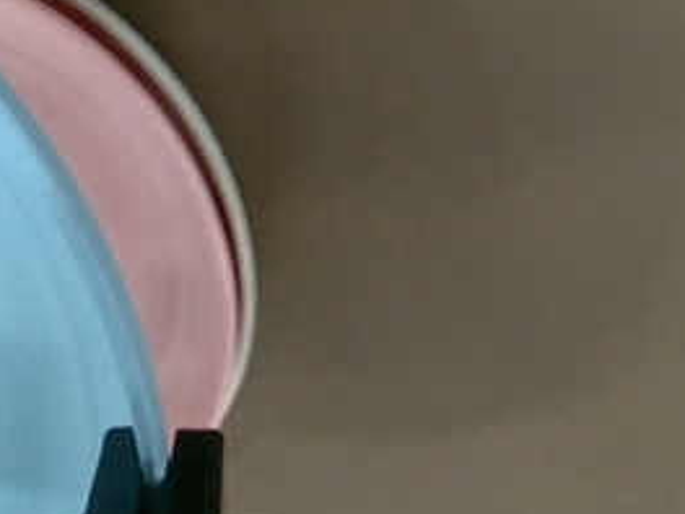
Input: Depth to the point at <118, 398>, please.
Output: 7 inches
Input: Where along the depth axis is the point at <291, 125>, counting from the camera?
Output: 11 inches
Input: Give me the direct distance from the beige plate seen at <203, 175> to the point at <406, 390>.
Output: 4 inches
